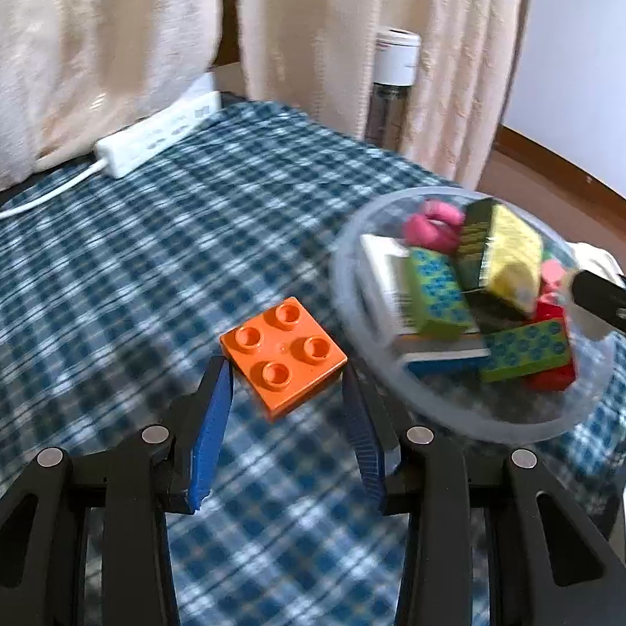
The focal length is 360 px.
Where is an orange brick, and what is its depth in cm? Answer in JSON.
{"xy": [284, 365], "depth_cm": 10.8}
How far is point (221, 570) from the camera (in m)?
0.131
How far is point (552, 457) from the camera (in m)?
0.158
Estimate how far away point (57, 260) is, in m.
0.276
